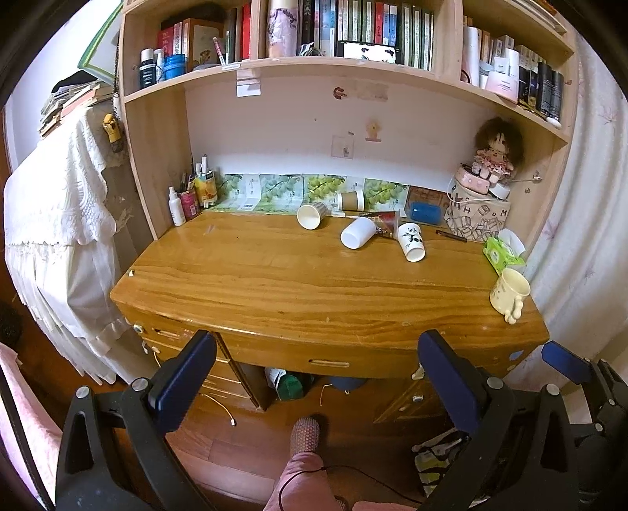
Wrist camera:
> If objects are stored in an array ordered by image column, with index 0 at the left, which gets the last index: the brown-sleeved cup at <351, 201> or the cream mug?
the cream mug
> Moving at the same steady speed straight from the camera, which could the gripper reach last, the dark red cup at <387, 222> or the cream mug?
the dark red cup
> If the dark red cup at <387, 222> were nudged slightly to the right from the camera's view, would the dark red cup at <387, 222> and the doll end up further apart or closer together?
closer together
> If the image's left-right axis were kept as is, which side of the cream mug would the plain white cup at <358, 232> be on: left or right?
left
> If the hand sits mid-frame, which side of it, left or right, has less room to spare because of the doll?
right
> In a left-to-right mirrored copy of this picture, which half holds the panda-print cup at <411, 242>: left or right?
left
